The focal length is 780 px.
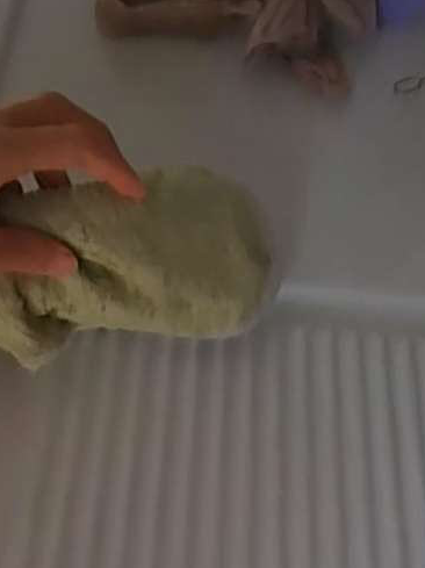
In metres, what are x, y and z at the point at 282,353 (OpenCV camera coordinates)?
(0.040, 0.040, 0.452)

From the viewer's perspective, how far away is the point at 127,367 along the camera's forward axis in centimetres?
43.6

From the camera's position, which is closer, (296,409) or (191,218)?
(191,218)

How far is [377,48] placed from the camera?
579 millimetres

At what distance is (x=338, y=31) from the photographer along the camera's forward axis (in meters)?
0.55

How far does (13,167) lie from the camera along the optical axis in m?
0.33

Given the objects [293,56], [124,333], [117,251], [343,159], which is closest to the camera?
[117,251]

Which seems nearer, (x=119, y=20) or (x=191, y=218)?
(x=191, y=218)

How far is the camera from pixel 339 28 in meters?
0.54

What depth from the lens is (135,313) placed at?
386mm

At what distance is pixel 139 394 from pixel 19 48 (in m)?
0.59

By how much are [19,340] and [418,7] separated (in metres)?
0.39

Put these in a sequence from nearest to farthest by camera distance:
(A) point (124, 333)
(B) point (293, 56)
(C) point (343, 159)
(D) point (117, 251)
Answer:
(D) point (117, 251) → (A) point (124, 333) → (B) point (293, 56) → (C) point (343, 159)

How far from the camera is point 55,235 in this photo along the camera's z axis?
35.8 centimetres

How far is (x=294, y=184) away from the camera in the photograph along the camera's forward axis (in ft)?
2.18

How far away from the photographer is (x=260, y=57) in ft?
1.72

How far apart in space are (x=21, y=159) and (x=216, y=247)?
0.12 meters

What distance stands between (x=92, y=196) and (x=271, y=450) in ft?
0.61

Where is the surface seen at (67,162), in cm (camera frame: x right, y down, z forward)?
(-6.3, -5.3, 33.7)

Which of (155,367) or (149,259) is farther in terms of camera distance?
(155,367)

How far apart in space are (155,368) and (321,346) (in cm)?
9.7

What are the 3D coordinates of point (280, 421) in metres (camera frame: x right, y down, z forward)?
(0.039, 0.079, 0.454)
